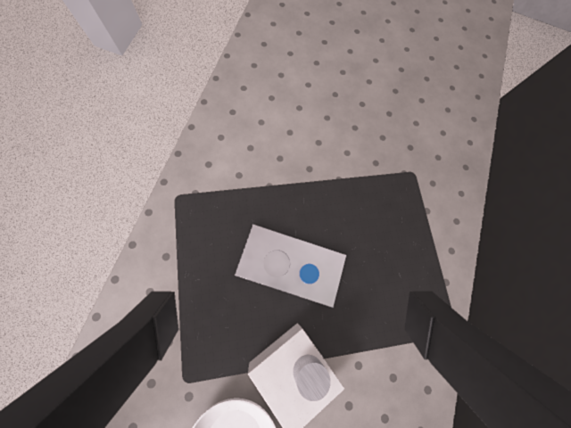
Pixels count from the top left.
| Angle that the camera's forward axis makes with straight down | 15 degrees |
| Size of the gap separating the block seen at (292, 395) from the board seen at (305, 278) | 4 centimetres |
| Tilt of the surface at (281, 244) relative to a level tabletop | 1 degree |
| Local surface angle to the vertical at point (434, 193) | 90 degrees |
